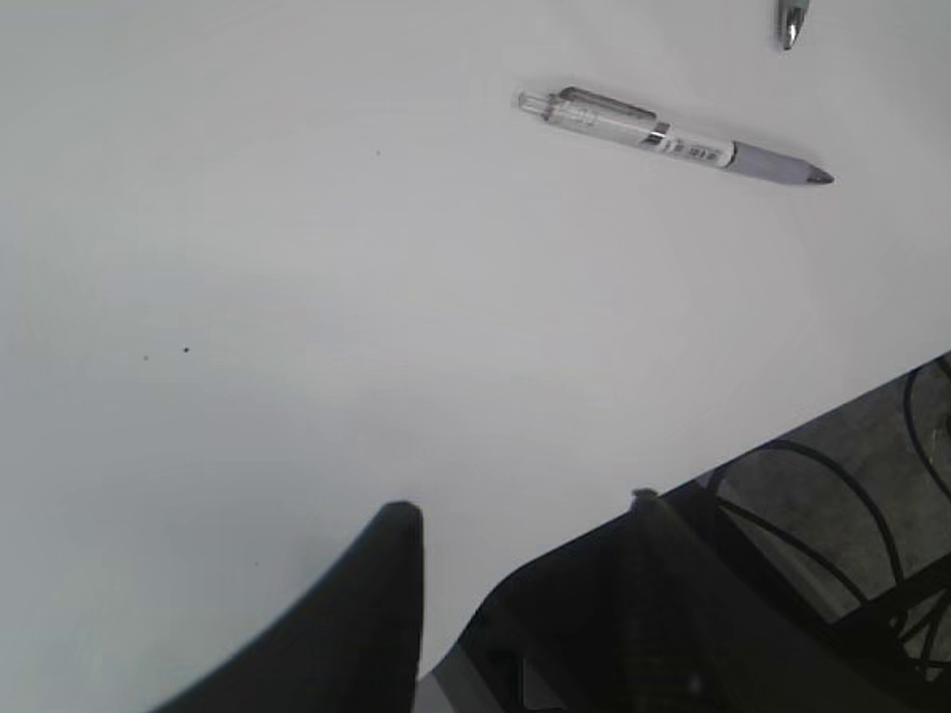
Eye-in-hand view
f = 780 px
[INFO] Image vertical correction to aim the jaws at the grey pen at pixel (795, 23): Up.
[INFO] gripper lateral delta to the grey pen at pixel (795, 23): Right 12.1 centimetres.
[INFO] remaining gripper advance to the grey pen at pixel (795, 23): 27.7 centimetres.
